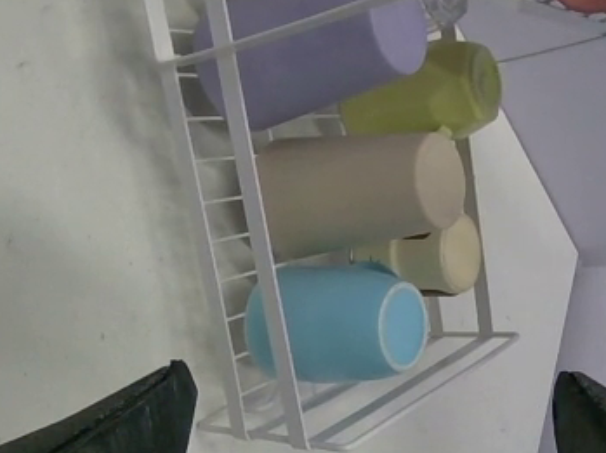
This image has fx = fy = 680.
Prompt: Report the point-to-point distance between the surface at (82, 37) and the surface at (223, 75). (in m)
Response: 0.108m

Prompt: Calculate the distance from the surface at (87, 191) to the surface at (332, 273). (in m)
Response: 0.159m

Prompt: What is the distance between the camera and the surface at (82, 37), in m?
Response: 0.451m

Prompt: What is the depth value of the surface at (61, 47), in m?
Response: 0.441m

Prompt: Give me the depth of the surface at (405, 170). (in m)
Response: 0.407m

Prompt: Tell me the distance from the viewpoint to the surface at (223, 75). (in m)
Response: 0.400m

Prompt: depth of the surface at (332, 273)
(in m)
Response: 0.450m

Prompt: What is the depth value of the surface at (87, 191), in m?
Response: 0.442m

